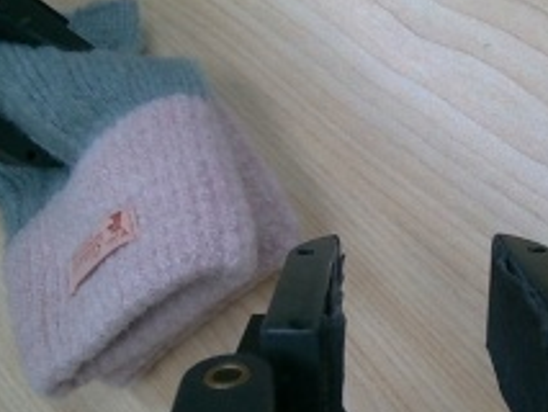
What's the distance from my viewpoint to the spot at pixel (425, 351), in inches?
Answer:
About 6.3in from the camera.
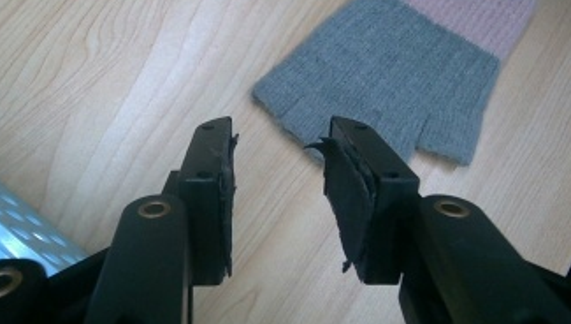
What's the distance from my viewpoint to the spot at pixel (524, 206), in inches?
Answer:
About 8.3in from the camera.
